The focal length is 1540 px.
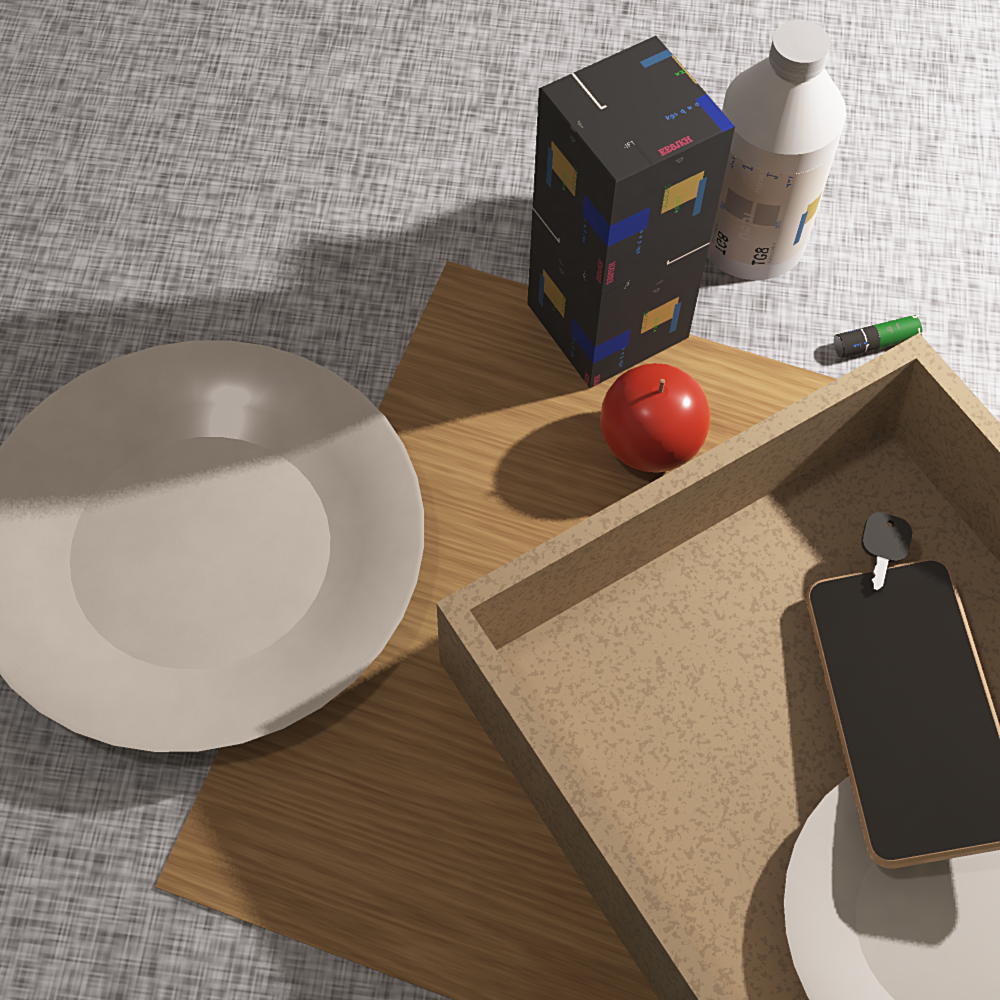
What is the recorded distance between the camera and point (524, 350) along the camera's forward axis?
2.954 ft

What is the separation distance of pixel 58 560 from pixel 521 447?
0.261m

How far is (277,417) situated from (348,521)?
77 millimetres

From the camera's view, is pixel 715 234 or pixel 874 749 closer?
pixel 874 749

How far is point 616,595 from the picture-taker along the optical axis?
82.4 cm

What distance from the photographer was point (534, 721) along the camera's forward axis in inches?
28.13

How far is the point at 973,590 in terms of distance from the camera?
0.829 m

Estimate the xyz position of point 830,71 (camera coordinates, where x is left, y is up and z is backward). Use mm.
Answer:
(-217, 281, -1008)

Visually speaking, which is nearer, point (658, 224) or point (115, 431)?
point (658, 224)

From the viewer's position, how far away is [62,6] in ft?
3.363

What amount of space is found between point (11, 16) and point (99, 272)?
224mm

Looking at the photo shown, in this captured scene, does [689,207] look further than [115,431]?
No

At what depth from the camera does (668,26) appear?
102.5 centimetres

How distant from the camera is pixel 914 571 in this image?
0.805m

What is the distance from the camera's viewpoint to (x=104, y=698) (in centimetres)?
78.0

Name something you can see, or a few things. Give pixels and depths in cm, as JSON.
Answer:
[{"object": "key", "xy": [885, 543], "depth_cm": 81.0}, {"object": "plate", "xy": [201, 545], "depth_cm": 83.3}]

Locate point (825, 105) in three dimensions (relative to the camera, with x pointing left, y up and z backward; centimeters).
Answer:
(-17.4, 21.1, -82.2)

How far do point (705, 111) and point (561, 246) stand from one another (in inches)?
4.52
